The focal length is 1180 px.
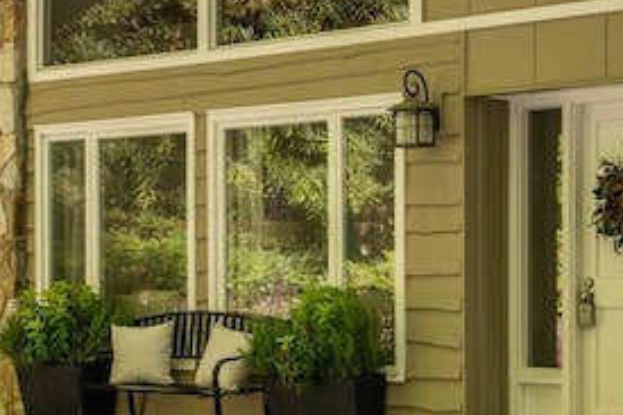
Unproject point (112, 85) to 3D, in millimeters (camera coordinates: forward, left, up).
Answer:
(7425, 1233, 753)

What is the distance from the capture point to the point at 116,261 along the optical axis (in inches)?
292

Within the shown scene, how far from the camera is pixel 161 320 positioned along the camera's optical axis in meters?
7.02

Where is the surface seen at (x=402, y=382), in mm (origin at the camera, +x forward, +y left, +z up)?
(6124, -477, -917)

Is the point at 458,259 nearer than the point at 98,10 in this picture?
Yes

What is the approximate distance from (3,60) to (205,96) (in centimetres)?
170

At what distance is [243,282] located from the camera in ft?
22.4

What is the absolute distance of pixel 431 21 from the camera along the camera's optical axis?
6.10 m

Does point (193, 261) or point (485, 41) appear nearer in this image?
point (485, 41)

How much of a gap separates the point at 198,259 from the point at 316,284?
0.86 m

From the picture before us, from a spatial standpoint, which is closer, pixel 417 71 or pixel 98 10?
pixel 417 71

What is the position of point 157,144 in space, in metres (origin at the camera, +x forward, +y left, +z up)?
(7.27, 0.94, 0.38)

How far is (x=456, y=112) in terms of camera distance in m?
6.00

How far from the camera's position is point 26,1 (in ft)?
25.7

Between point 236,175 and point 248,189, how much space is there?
0.39 ft

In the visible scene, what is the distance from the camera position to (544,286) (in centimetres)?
621

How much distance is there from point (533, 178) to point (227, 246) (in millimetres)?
1828

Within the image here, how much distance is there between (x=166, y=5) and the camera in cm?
729

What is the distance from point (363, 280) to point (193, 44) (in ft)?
6.09

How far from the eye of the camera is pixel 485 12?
233 inches

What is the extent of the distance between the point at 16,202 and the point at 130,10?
146 centimetres
